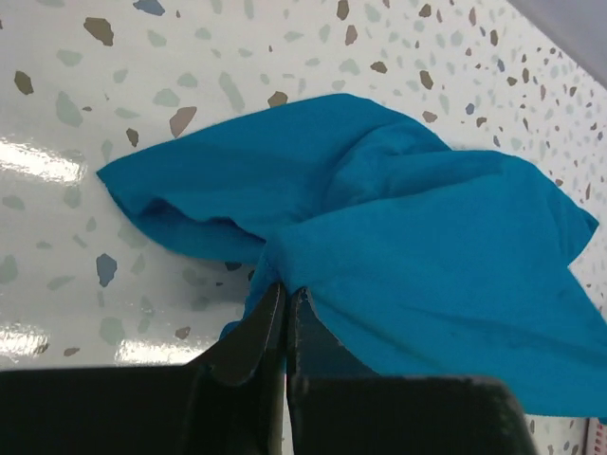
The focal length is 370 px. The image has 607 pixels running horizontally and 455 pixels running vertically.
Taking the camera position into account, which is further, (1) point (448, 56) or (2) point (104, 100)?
(1) point (448, 56)

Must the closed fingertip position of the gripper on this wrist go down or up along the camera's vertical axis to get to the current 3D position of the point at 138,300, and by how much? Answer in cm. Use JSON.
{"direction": "down", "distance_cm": 2.4}

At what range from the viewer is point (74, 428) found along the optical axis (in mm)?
30

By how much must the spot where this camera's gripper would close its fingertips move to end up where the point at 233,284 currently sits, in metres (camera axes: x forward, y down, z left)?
(0.140, 0.018, 0.051)

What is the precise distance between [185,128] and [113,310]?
13.7cm

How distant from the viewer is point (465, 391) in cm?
3.3

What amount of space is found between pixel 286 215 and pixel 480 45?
1.050 ft

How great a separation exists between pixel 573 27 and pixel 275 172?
1.627 ft

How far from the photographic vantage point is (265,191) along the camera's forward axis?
29.1 cm

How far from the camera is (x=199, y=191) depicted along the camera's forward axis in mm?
268

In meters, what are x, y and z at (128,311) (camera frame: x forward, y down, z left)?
(0.253, 0.056, 0.125)

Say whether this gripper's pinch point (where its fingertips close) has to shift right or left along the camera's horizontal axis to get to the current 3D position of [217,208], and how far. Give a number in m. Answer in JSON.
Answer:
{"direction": "left", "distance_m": 0.059}

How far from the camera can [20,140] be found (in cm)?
22.2

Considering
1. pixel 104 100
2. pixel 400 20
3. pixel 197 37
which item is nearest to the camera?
pixel 104 100

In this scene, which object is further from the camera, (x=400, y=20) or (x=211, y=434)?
(x=400, y=20)

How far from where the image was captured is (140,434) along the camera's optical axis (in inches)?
1.18

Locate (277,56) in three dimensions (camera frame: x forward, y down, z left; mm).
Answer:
(302, -143, 26)

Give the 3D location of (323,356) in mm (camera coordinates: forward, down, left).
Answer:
(78, 27, -3)

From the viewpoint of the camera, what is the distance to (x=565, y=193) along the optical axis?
0.511m

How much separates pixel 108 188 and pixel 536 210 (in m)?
0.425

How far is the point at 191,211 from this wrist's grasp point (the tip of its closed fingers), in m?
0.139

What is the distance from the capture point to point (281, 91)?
30.4cm

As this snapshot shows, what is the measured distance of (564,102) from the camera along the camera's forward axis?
50.7cm

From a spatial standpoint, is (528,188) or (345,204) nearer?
(345,204)

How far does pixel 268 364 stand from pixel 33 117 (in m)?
0.241

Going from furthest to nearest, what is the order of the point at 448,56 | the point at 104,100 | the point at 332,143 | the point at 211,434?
the point at 448,56 → the point at 332,143 → the point at 104,100 → the point at 211,434

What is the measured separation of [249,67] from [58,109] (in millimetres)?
137
